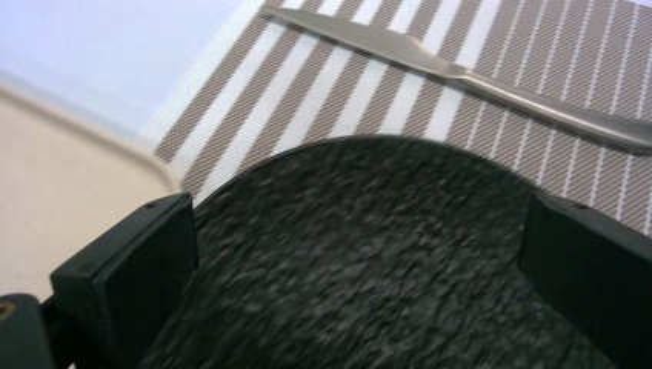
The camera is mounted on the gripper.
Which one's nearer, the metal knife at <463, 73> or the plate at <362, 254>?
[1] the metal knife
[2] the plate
2
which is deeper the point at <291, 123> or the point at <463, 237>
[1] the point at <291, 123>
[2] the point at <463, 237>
1
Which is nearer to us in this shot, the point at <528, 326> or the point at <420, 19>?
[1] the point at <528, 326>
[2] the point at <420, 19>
1
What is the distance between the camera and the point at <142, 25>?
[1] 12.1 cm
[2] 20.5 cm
2
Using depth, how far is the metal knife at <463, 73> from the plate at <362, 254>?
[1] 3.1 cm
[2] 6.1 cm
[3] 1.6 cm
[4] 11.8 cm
4
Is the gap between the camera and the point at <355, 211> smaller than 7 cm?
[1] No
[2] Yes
1
